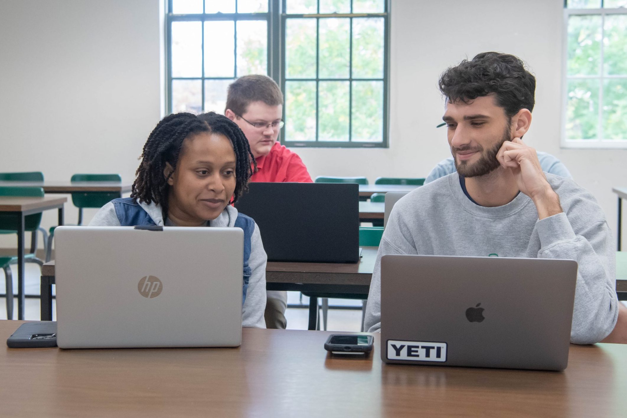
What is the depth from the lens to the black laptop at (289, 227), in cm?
175.2
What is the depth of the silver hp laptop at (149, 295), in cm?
96.8
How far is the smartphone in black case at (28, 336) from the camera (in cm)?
104.8
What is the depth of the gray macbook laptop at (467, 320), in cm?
88.1
